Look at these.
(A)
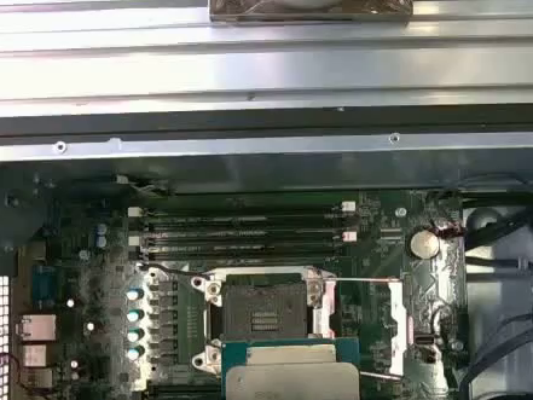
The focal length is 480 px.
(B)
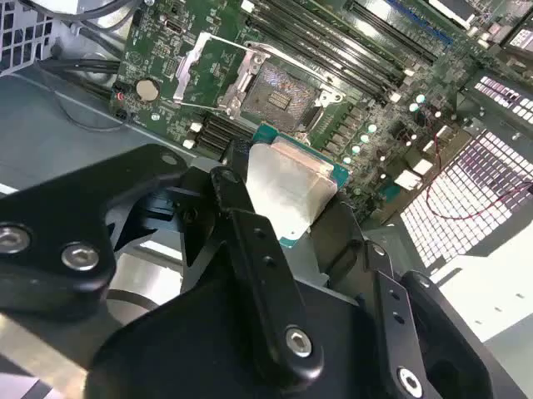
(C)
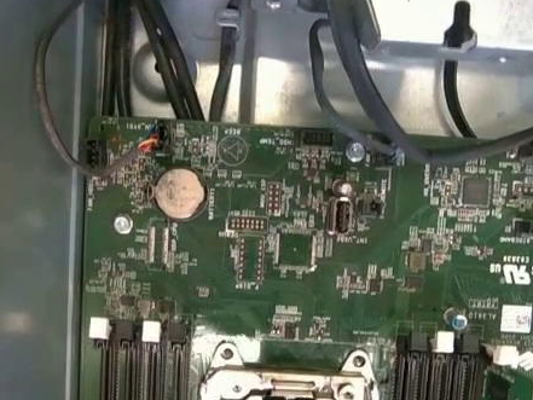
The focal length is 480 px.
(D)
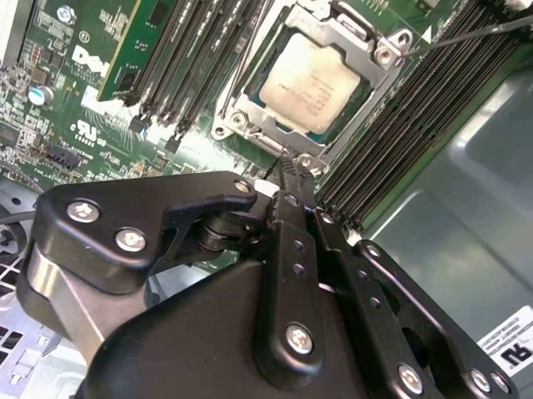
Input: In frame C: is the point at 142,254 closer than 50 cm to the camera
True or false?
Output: true
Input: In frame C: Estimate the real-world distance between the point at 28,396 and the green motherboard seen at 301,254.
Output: 11.4 cm
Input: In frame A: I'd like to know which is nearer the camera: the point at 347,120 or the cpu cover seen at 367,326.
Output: the point at 347,120
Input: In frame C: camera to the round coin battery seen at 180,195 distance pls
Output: 19.3 cm
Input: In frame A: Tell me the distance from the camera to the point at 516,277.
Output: 35.1 cm
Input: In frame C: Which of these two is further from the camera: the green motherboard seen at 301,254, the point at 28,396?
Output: the green motherboard seen at 301,254
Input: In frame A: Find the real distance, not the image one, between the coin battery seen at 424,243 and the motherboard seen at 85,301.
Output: 24.4 cm
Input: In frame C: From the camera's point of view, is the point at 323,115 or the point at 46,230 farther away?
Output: the point at 323,115
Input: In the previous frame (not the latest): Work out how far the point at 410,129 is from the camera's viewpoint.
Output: 21.4 cm
